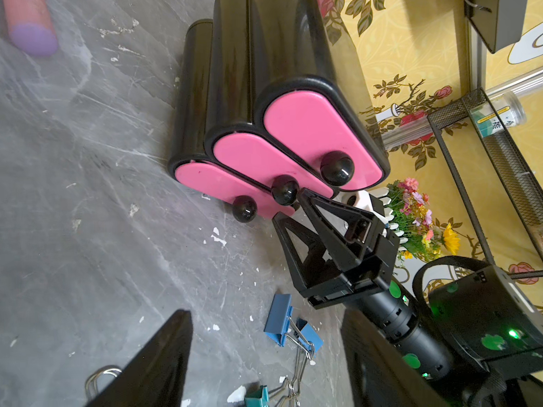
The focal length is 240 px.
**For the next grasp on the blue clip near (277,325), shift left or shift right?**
Right.

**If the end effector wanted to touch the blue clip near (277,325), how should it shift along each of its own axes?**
Right 1.8cm, down 18.9cm and forward 13.0cm.

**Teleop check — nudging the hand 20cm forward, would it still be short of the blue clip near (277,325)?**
No.

